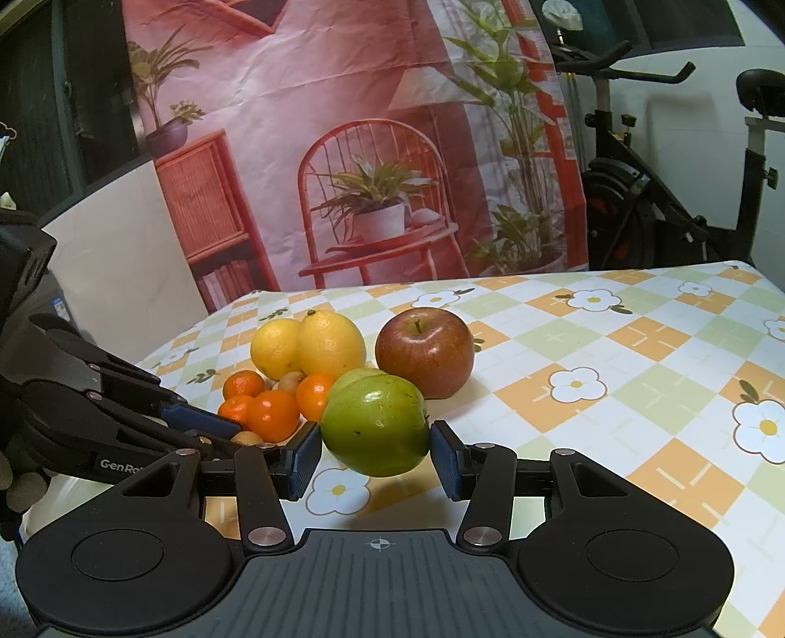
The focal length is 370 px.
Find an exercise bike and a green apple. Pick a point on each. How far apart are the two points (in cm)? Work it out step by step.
Exercise bike: pixel (639, 225), depth ≈ 89.8 cm
Green apple: pixel (374, 424), depth ≈ 13.0 cm
Difference in the image plane ≈ 92.5 cm
Depth difference = 89.8 − 13.0 = 76.8 cm
Straight-line distance = √(difference in the image plane² + depth difference²) = √(92.5² + 76.8²) = 120.2 cm
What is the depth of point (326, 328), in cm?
27.3
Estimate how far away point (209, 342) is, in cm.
50.5
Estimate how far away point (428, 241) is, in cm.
97.4
